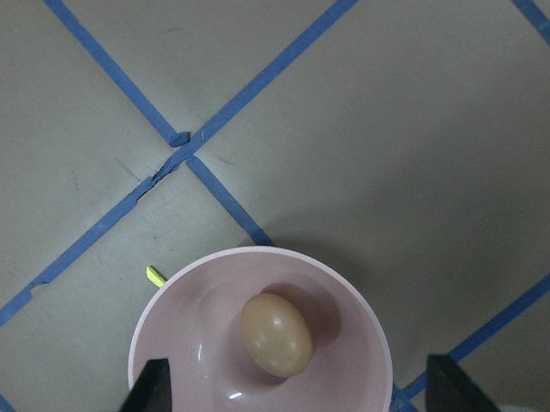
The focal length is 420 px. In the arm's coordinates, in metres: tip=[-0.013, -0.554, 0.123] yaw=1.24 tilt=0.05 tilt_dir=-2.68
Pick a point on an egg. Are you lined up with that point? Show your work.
Egg: pixel (275, 334)
Spot straight below the gripper: (288, 293)
Error right in the picture ≈ -0.008 m
Error up in the picture ≈ -0.020 m
Picture right, in the arm's axes = (cos(yaw), sin(yaw)) = (cos(1.24), sin(1.24)) = (0.325, 0.946)
Picture up, in the arm's axes = (-sin(yaw), cos(yaw)) = (-0.946, 0.325)
Move = error right × picture right + error up × picture up = -0.008 × (0.325, 0.946) + (-0.020) × (-0.946, 0.325) = (0.016, -0.014) m
Goal = tip + move = (-0.013, -0.554) + (0.016, -0.014) = (0.003, -0.568) m
Distance to move = √(0.016² + (-0.014)²) = 0.021 m
Lined up (within 0.02 m)? 0.021 ≥ 0.02, so no
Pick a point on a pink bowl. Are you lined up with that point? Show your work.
Pink bowl: pixel (222, 395)
Spot straight below the gripper: (288, 293)
Error right in the picture ≈ -0.045 m
Error up in the picture ≈ -0.069 m
Picture right, in the arm's axes = (cos(yaw), sin(yaw)) = (cos(1.24), sin(1.24)) = (0.325, 0.946)
Picture up, in the arm's axes = (-sin(yaw), cos(yaw)) = (-0.946, 0.325)
Move = error right × picture right + error up × picture up = -0.045 × (0.325, 0.946) + (-0.069) × (-0.946, 0.325) = (0.051, -0.065) m
Goal = tip + move = (-0.013, -0.554) + (0.051, -0.065) = (0.038, -0.619) m
Distance to move = √(0.051² + (-0.065)²) = 0.083 m
Lined up (within 0.02 m)? 0.083 ≥ 0.02, so no
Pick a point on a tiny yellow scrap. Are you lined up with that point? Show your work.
Tiny yellow scrap: pixel (153, 275)
Spot straight below the gripper: (288, 293)
Error right in the picture ≈ -0.092 m
Error up in the picture ≈ 0.011 m
Picture right, in the arm's axes = (cos(yaw), sin(yaw)) = (cos(1.24), sin(1.24)) = (0.325, 0.946)
Picture up, in the arm's axes = (-sin(yaw), cos(yaw)) = (-0.946, 0.325)
Move = error right × picture right + error up × picture up = -0.092 × (0.325, 0.946) + 0.011 × (-0.946, 0.325) = (-0.040, -0.083) m
Goal = tip + move = (-0.013, -0.554) + (-0.040, -0.083) = (-0.053, -0.637) m
Distance to move = √((-0.040)² + (-0.083)²) = 0.092 m
Lined up (within 0.02 m)? 0.092 ≥ 0.02, so no
